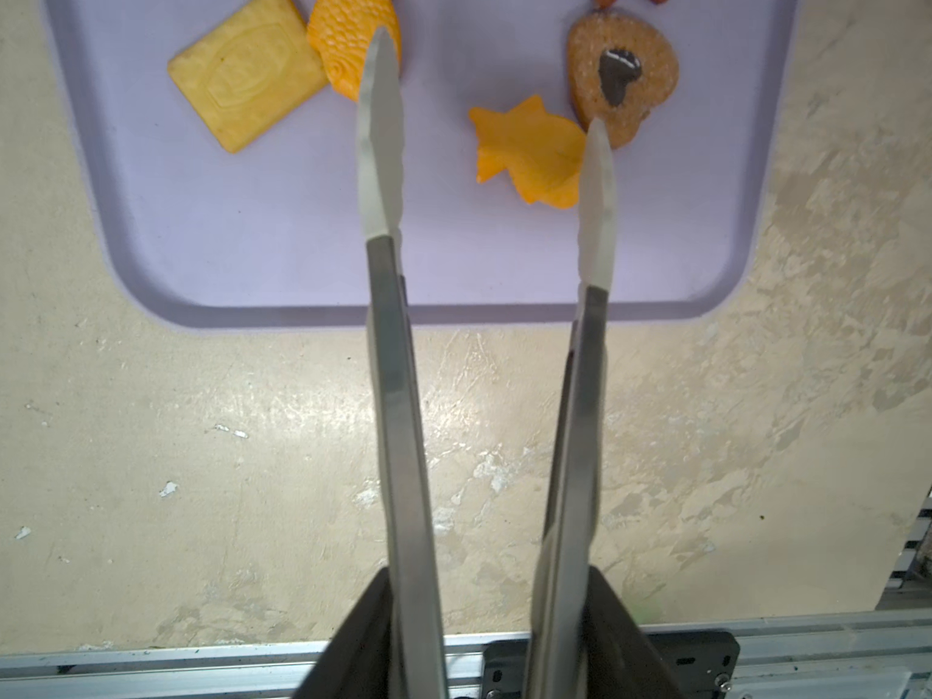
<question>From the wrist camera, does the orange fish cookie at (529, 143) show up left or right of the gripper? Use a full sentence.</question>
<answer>Relative to the end effector, the orange fish cookie at (529, 143) falls on the right.</answer>
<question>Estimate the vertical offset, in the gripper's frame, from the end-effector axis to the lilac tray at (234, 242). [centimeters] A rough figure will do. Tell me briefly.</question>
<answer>It's 5 centimeters up in the gripper's frame.</answer>
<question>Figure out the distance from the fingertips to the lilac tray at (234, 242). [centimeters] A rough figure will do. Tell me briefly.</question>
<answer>The lilac tray lies roughly 19 centimeters from the fingertips.</answer>
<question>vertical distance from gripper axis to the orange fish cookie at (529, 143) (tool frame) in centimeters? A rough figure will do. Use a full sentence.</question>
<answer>In the tool frame, the orange fish cookie at (529, 143)'s up/down displacement from the approach line is 9 centimeters up.</answer>
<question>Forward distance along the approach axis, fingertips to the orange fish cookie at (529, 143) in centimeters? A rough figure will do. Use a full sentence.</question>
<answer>The gripper's remaining advance to be level with the orange fish cookie at (529, 143) is 14 centimeters.</answer>
